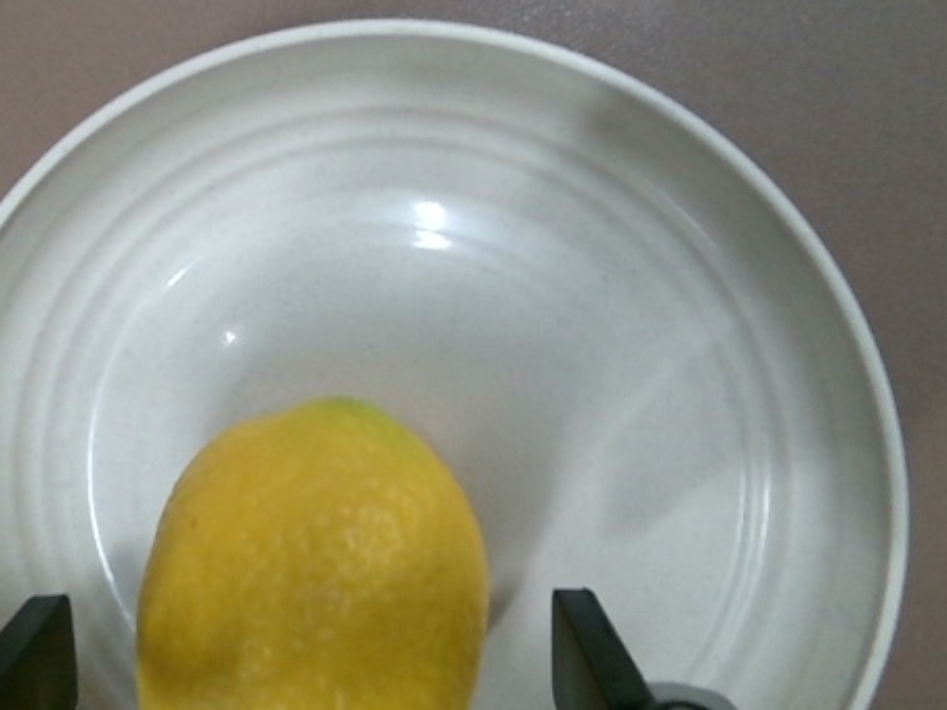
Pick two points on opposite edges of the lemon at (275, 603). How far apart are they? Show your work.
Actual span ≈ 6.2 cm
Endpoints: (139, 603), (488, 603)
Span in the image = 488 - 139 = 349 px
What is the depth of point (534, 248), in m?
0.169
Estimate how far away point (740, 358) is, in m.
0.163
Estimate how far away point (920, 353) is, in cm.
17.4
